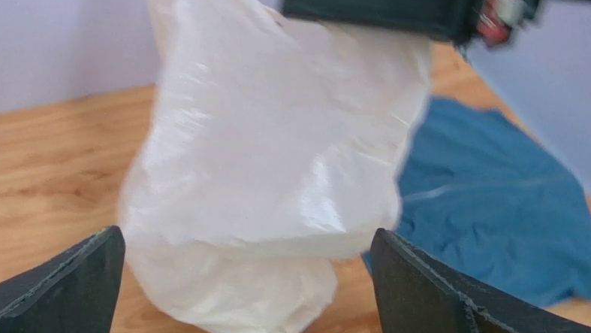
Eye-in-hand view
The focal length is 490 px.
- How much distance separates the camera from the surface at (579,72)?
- Depth: 79.1 centimetres.
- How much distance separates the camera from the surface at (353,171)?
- Depth: 24.3 centimetres.
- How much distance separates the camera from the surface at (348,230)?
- Depth: 24.2 centimetres.
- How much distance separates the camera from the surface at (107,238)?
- Depth: 12.8 centimetres.
